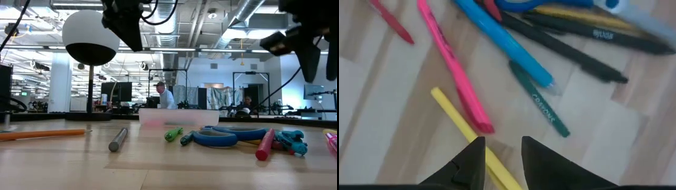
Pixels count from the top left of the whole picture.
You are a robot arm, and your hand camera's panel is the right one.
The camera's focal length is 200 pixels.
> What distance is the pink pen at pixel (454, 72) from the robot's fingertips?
9.5 centimetres
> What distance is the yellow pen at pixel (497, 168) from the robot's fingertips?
8.5 centimetres
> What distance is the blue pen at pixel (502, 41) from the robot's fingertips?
10.3 centimetres
